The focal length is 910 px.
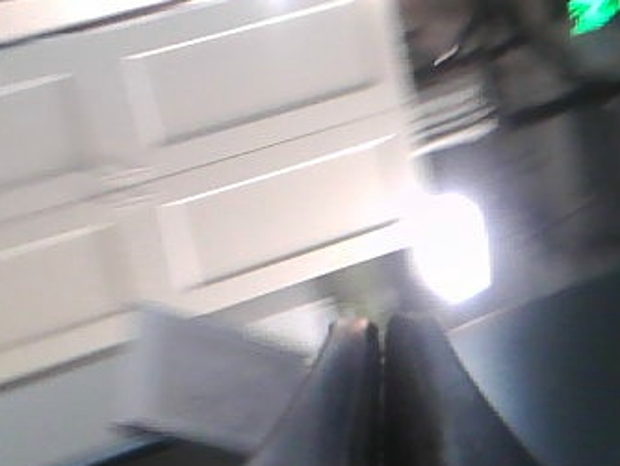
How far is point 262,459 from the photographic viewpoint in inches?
3.23

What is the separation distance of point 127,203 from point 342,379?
4.725ft

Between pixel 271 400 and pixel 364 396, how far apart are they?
0.83m

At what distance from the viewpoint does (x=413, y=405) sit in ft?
0.32

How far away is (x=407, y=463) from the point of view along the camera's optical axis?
3.59 inches

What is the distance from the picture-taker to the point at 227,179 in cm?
153.7

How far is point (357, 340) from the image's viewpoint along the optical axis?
0.350ft

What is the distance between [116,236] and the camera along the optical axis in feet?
4.97

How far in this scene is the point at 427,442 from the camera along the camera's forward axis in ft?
0.29

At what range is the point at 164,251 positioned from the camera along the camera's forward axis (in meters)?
1.54

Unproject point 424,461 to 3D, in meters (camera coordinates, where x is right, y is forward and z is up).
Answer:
(0.010, 0.085, -0.021)

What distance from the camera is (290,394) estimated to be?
2.951 feet

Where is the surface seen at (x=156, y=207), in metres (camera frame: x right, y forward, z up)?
(-0.246, 1.513, 0.044)

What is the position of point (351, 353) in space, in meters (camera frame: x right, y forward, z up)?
(0.005, 0.103, -0.013)
